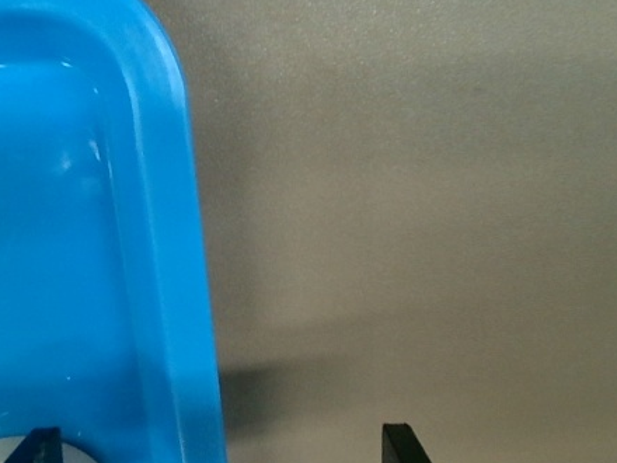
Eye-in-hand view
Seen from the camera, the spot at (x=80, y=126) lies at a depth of 15.2 centimeters.
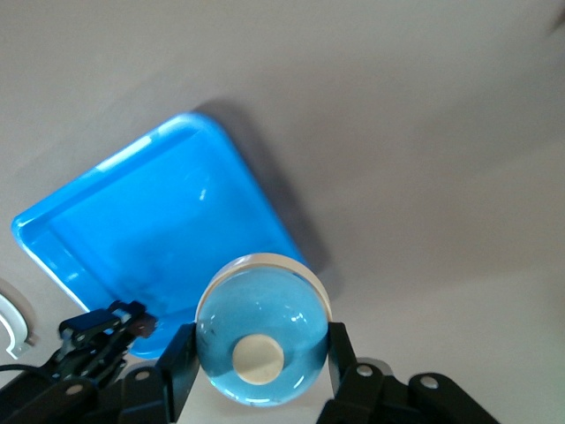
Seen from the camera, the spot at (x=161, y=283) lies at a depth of 45.3 centimeters.
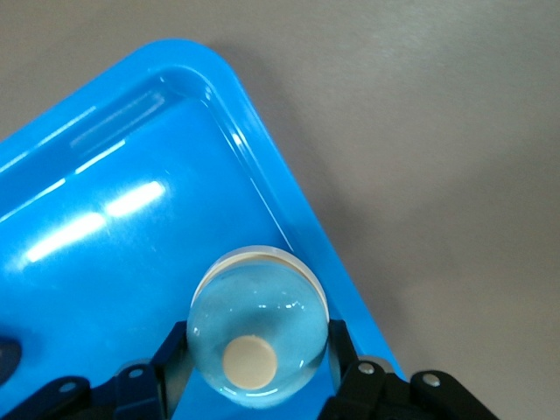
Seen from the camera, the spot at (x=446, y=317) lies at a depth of 21.1 centimeters.
